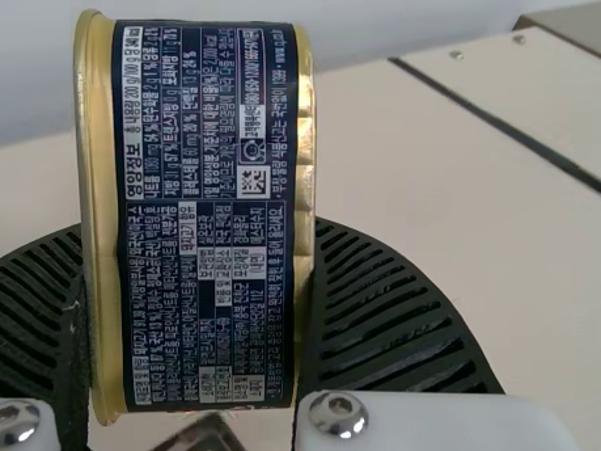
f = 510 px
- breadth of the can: 4.7cm
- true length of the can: 8.1cm
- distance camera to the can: 10.1cm
